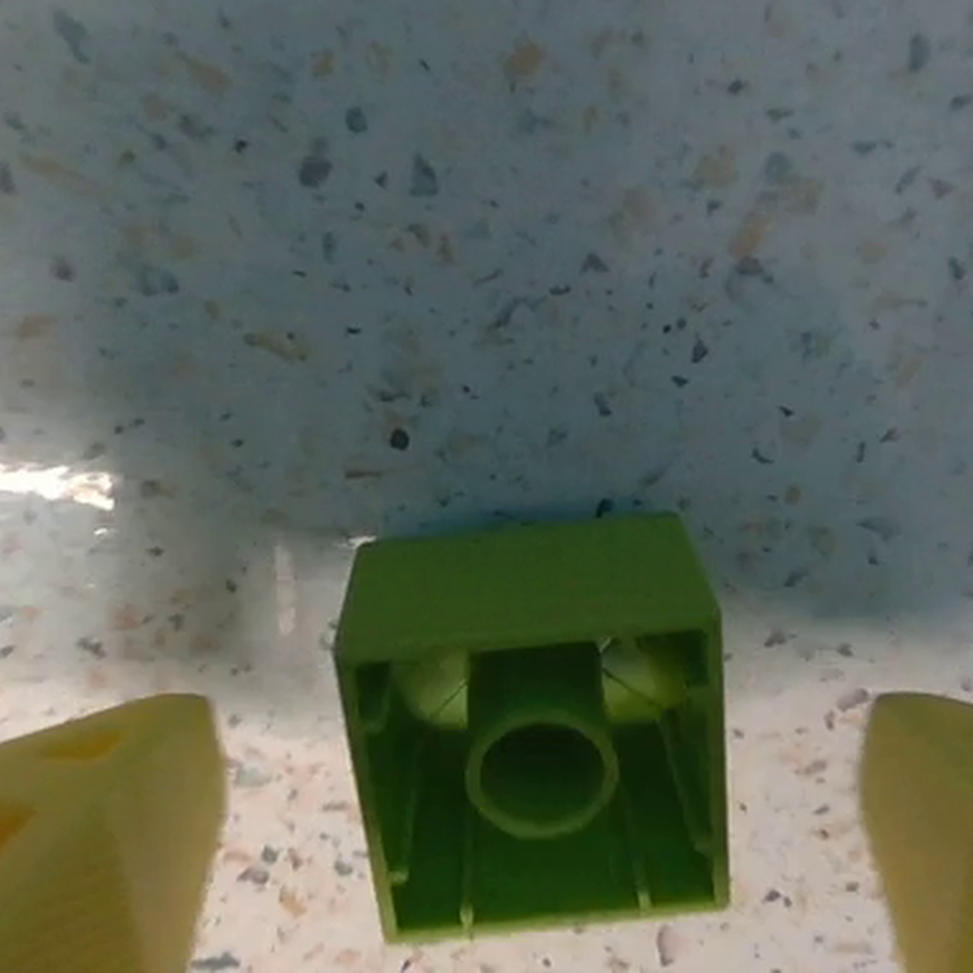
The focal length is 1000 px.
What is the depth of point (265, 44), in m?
0.09
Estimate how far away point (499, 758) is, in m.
0.09
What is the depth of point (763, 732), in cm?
11.2
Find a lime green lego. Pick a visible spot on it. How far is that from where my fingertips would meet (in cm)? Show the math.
Where the fingertips would meet: at (539, 742), depth ≈ 9.3 cm
Lime green lego: at (527, 616), depth ≈ 8.6 cm
Forward = object depth - fingertip depth = 8.6 - 9.3 = -0.7 cm
Right of the fingertips ≈ -0.1 cm
Down from the fingertips ≈ -1.4 cm
Distance = sqrt(forward^2 + right^2 + down^2) = sqrt((-0.7)^2 + (-0.1)^2 + (-1.4)^2) = 1.6 cm
